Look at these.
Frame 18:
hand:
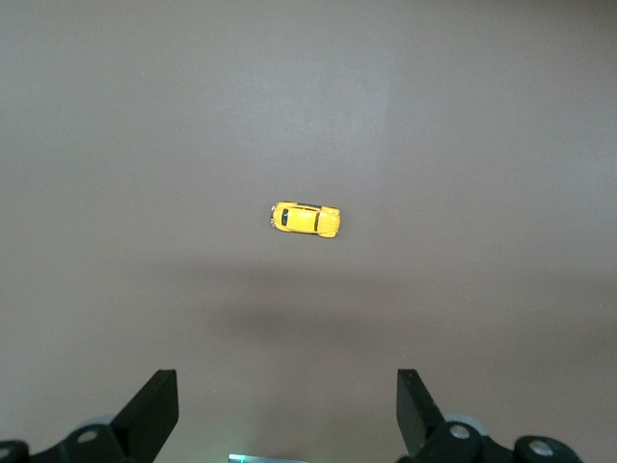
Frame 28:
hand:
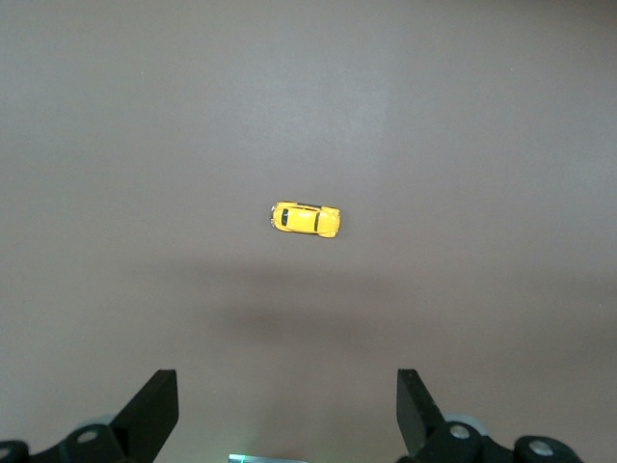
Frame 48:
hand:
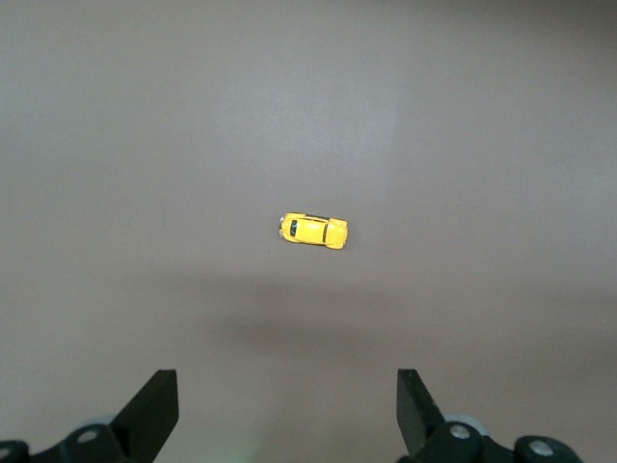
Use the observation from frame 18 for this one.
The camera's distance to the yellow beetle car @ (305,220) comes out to 57.4 centimetres.
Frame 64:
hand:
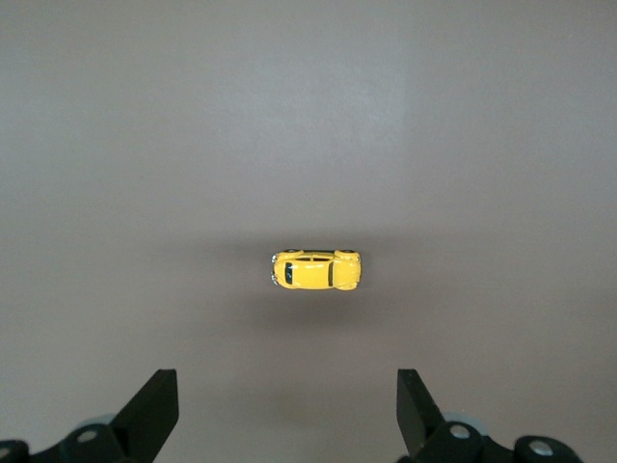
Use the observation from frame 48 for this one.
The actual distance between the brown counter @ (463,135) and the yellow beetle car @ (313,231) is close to 28.6 centimetres.
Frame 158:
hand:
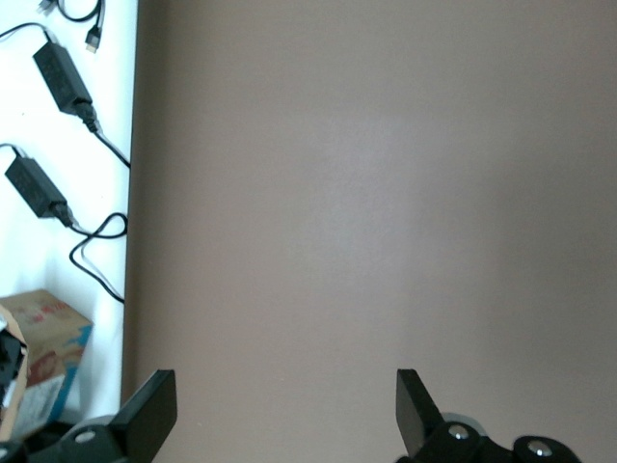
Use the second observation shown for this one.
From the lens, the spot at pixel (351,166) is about 59.2 centimetres away.
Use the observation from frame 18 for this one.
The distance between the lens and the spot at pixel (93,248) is 60.7 centimetres.
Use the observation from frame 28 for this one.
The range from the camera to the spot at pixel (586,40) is 56.6 centimetres.
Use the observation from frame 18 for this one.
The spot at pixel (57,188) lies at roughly 59.1 centimetres from the camera.
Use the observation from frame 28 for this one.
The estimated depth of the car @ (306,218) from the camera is 57.3 centimetres.
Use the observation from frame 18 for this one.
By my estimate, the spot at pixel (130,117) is 57.5 centimetres from the camera.
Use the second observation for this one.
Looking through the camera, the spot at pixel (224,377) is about 64.6 centimetres away.
